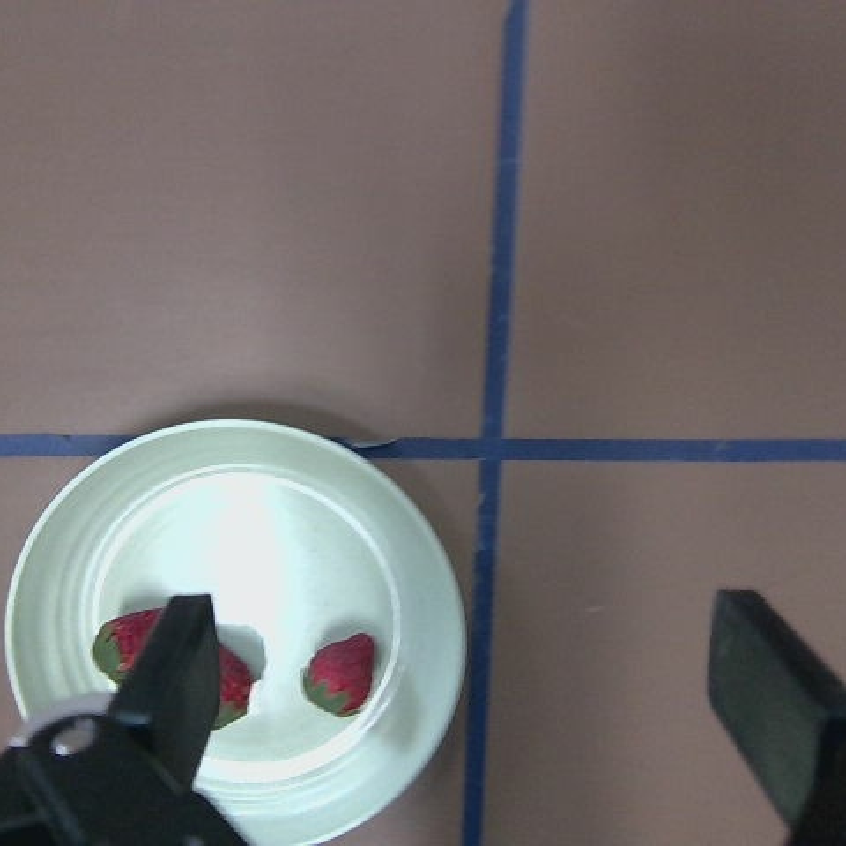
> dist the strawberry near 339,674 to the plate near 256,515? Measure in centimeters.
7.7 centimeters
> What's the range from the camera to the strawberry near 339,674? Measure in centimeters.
34.5 centimeters
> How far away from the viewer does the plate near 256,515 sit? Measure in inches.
14.3 inches
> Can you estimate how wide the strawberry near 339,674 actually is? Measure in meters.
0.028 meters
